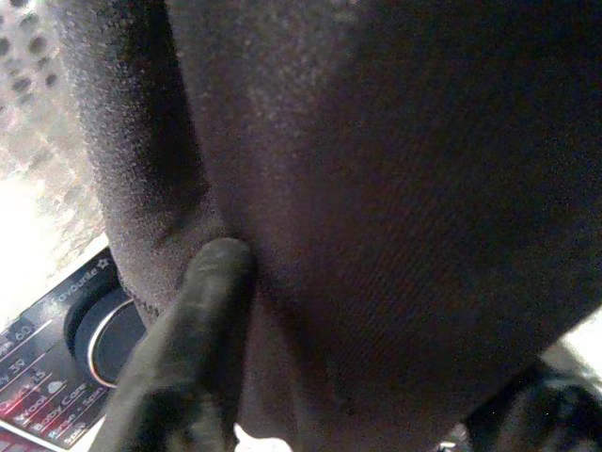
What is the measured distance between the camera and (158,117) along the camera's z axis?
7.3 centimetres

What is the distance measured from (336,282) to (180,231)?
45 millimetres

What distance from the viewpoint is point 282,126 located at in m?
0.057

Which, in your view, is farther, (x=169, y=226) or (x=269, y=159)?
(x=169, y=226)

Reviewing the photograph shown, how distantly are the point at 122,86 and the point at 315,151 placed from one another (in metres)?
0.039

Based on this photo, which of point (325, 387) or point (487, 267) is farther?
point (325, 387)

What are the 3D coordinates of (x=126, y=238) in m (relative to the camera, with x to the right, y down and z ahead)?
(-0.044, 0.003, 0.094)

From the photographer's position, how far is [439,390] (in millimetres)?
67

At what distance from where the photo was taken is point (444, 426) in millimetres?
72

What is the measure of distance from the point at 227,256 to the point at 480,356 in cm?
4.9

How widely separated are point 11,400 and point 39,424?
23mm

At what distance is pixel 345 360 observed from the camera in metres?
0.072

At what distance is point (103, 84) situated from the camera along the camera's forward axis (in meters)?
0.067

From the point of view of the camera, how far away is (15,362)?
181 millimetres

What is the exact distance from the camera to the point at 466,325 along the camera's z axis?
0.192 ft

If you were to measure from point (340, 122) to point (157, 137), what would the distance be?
0.136 feet

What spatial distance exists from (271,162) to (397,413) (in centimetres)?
5.4

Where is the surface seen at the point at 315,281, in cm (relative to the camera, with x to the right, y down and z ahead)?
(0.2, 1.0, 6.9)

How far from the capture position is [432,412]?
0.071m

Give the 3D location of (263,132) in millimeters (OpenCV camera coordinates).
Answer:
(-7, -15, 61)
